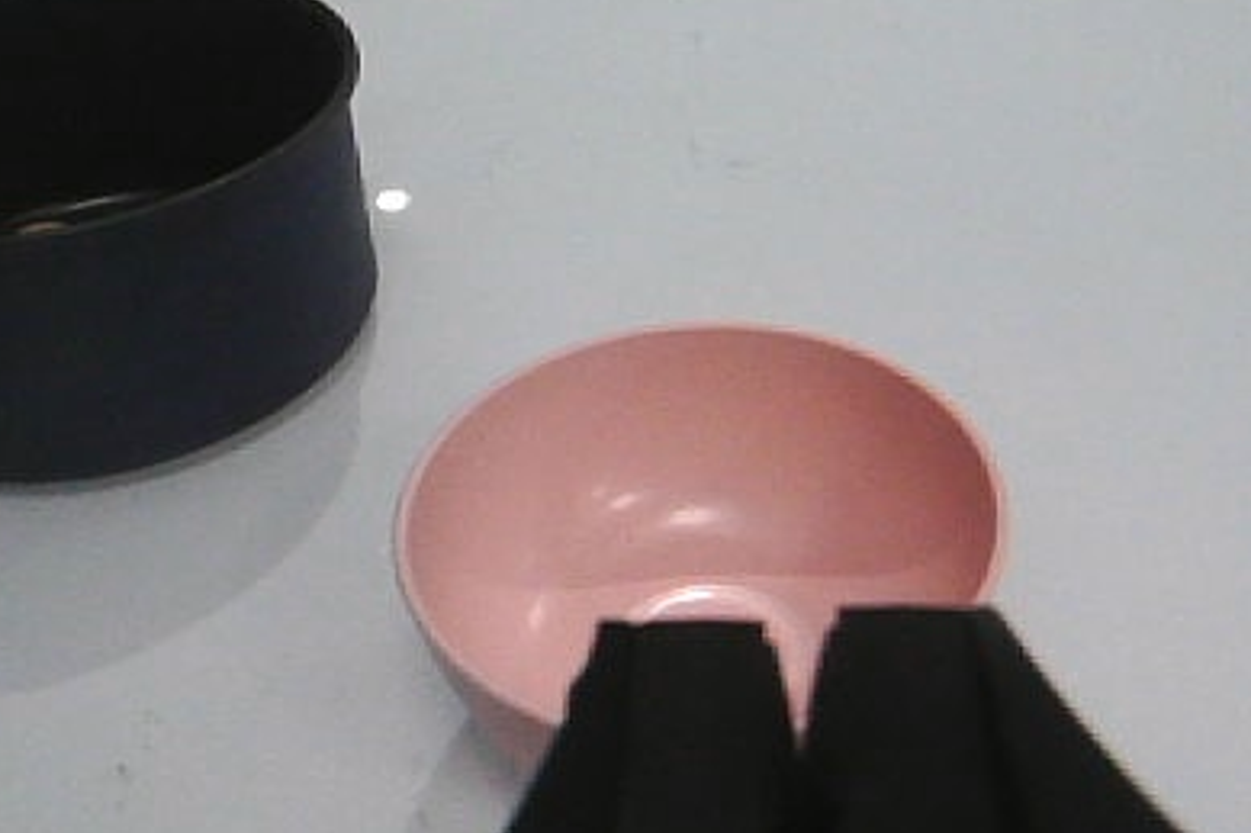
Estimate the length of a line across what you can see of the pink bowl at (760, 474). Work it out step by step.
Physical span ~ 13.4 cm
Edges: (400, 575), (997, 482)
Apparent span = sqrt((997 - 400)**2 + (575 - 482)**2) = 604 px
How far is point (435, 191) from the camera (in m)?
0.58
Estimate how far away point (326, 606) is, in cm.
40.7
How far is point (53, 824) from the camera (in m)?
0.35
